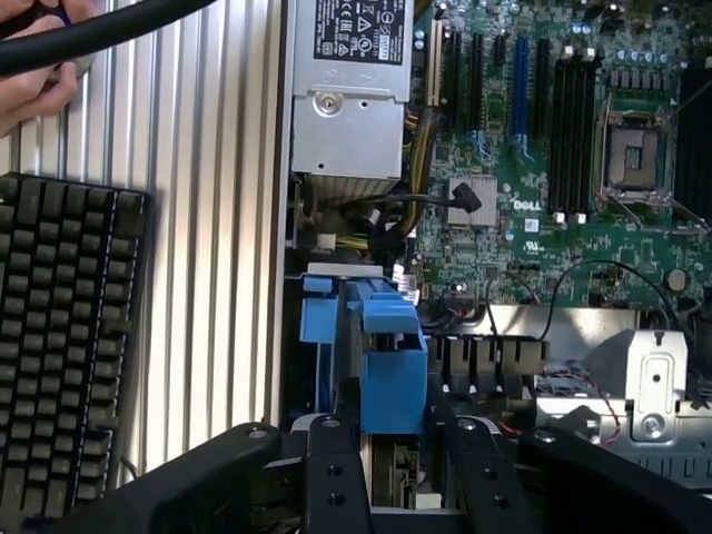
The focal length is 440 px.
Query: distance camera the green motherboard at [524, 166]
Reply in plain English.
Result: Around 16.1in.
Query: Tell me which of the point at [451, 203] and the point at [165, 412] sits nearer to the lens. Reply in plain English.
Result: Closer: the point at [451, 203]
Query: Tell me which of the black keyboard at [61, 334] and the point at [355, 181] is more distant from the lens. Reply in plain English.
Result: The black keyboard at [61, 334] is the farther one.
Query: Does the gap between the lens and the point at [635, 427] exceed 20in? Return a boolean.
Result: false
